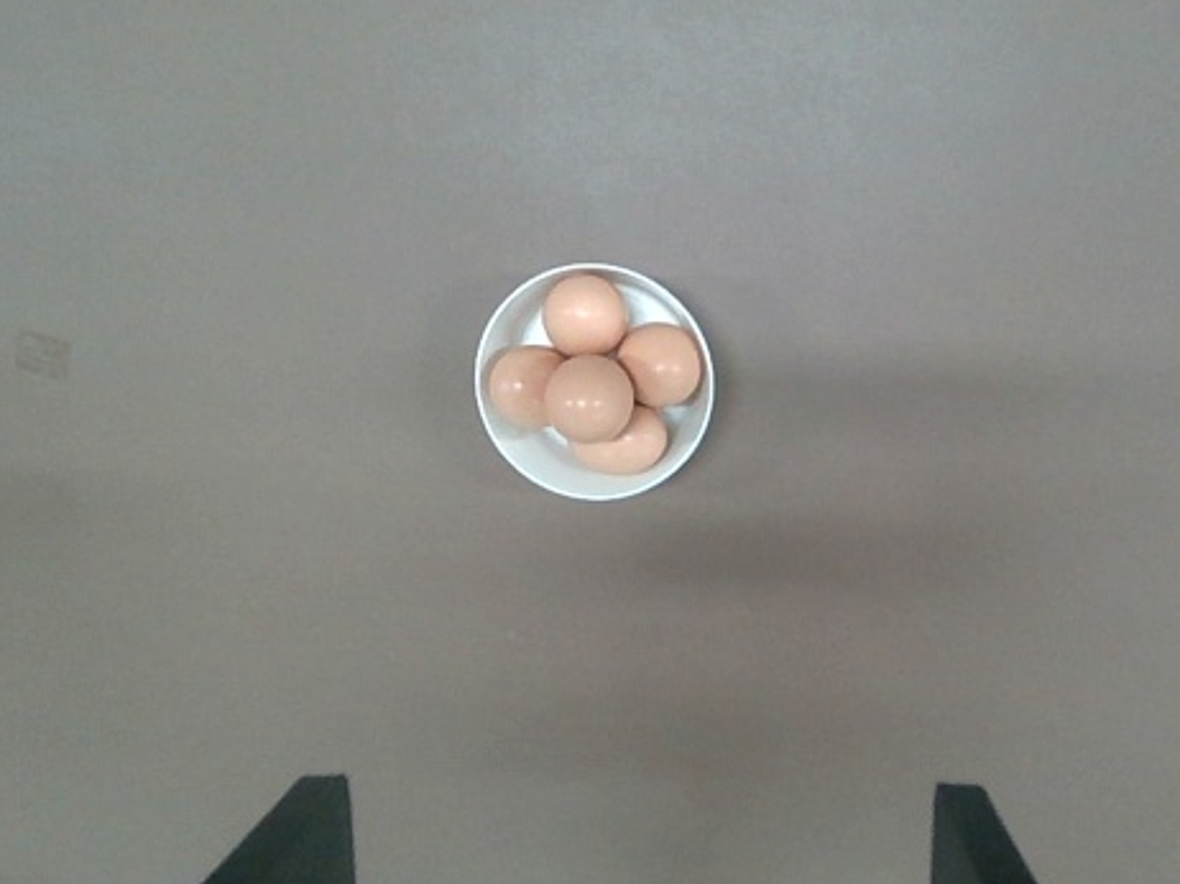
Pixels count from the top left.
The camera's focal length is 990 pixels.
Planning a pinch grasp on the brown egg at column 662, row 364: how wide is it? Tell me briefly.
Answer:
The brown egg at column 662, row 364 has a width of 0.038m.
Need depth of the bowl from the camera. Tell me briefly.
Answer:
The estimated depth of the bowl from the camera is 0.512m.
